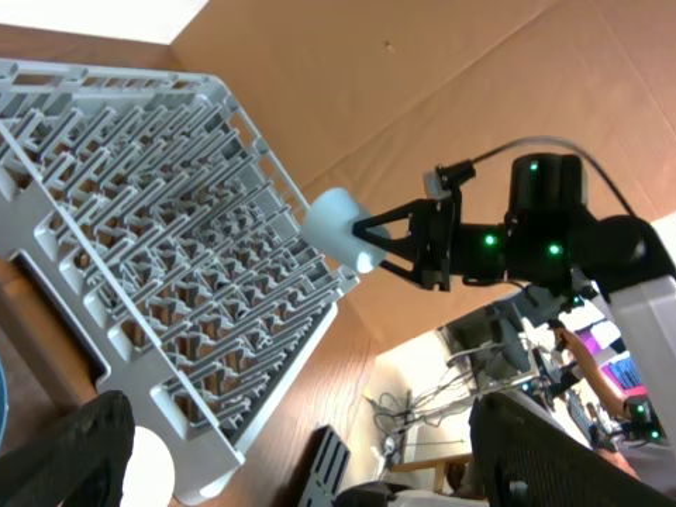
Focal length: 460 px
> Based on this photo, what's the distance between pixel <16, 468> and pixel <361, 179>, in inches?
35.2
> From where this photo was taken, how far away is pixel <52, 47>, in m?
0.641
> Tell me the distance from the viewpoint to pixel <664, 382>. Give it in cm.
36.9
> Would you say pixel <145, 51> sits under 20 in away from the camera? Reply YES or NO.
NO
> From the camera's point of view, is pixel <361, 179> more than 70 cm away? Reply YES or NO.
YES
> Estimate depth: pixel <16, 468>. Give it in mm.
59
